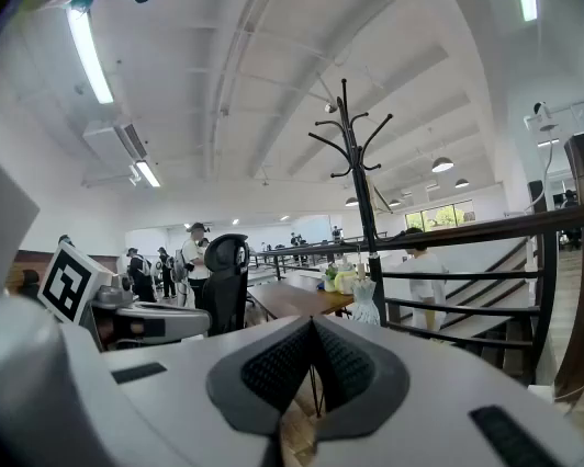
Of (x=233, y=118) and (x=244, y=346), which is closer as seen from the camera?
(x=244, y=346)

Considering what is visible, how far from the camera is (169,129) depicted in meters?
2.494

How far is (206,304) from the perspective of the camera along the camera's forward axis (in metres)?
0.623

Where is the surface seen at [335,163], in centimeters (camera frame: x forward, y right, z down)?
(465.5, 127.3, -211.0)

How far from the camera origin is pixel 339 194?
5.299 meters

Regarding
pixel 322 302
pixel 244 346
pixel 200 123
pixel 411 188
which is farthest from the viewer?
pixel 411 188

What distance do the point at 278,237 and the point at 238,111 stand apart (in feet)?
11.080

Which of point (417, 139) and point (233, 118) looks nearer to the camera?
point (233, 118)

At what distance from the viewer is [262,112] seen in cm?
266.7

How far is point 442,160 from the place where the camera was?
244.2 cm

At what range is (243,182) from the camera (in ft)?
15.618

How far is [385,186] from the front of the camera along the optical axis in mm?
5284

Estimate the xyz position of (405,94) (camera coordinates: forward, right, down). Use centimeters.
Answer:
(214.3, 205.8, -265.9)

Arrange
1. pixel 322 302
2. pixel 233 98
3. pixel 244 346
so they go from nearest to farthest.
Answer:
pixel 244 346 → pixel 322 302 → pixel 233 98

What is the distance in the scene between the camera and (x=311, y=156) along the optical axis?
13.497 feet

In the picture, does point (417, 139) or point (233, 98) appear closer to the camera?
point (233, 98)

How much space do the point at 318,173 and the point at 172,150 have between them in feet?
12.950

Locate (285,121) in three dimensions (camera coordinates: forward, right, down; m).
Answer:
(2.819, -0.155, -2.137)

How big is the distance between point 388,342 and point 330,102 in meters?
2.741

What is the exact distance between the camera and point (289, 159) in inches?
169.54

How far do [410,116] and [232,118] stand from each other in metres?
3.700

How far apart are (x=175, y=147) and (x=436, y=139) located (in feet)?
20.463

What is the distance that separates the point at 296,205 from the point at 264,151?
1.865 meters
